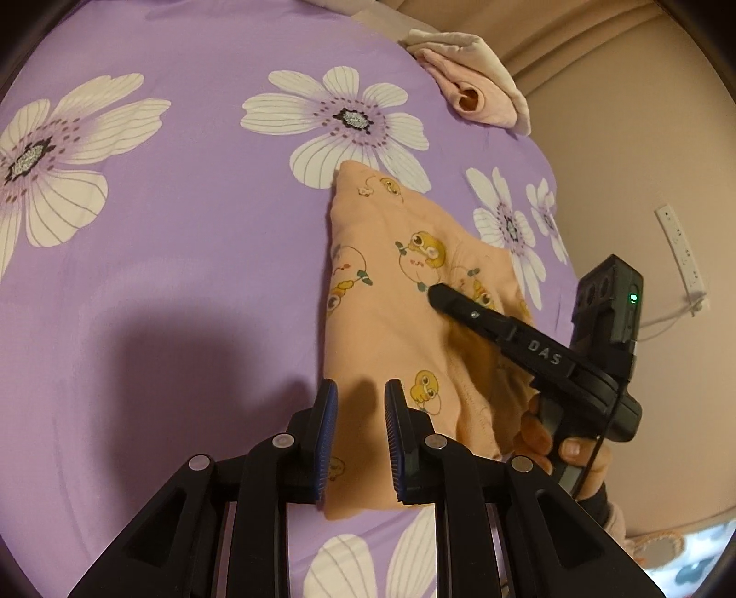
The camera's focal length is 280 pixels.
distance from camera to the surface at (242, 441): 12.0 centimetres
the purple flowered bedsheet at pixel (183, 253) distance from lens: 13.2 centimetres
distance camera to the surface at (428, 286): 19.0 centimetres
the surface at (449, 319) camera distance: 18.8 centimetres
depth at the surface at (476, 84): 33.7 centimetres
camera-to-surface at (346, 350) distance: 13.6 centimetres
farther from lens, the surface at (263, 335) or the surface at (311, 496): the surface at (263, 335)
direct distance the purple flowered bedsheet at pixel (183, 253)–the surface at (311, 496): 13.8 centimetres
